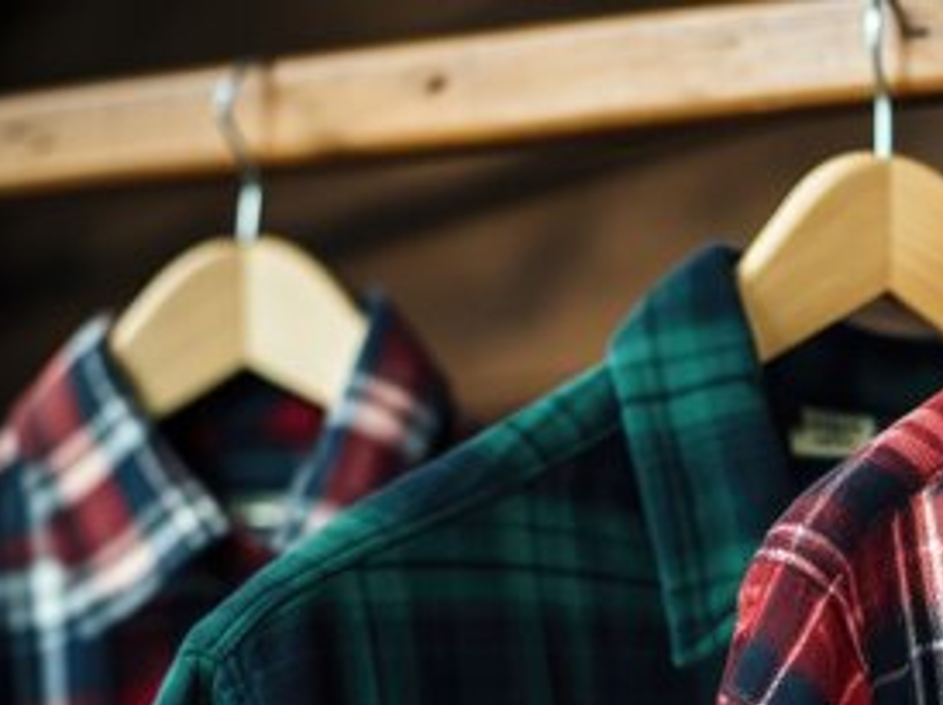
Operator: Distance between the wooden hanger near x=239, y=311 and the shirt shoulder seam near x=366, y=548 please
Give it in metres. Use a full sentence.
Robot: The wooden hanger near x=239, y=311 and the shirt shoulder seam near x=366, y=548 are 0.30 m apart.
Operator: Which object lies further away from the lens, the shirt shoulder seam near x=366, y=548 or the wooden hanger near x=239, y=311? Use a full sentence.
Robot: Ranking the shirt shoulder seam near x=366, y=548 and the wooden hanger near x=239, y=311 by depth, the farther comes out as the wooden hanger.
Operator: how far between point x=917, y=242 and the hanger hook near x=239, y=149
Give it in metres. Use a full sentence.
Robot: distance from point x=917, y=242 to the hanger hook near x=239, y=149 is roughly 0.32 m
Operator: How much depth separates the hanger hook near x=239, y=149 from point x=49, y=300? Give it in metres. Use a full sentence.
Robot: In this image, point x=49, y=300 is behind the hanger hook near x=239, y=149 by roughly 0.57 m.
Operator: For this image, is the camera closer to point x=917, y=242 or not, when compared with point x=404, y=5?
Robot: yep
